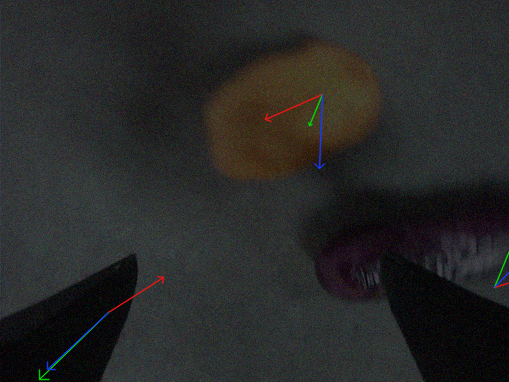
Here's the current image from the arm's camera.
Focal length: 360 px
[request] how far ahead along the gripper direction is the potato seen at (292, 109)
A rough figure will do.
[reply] 6 centimetres
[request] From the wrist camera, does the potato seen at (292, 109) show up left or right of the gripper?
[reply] Right
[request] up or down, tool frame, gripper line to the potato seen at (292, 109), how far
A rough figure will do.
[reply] Up: 5 centimetres
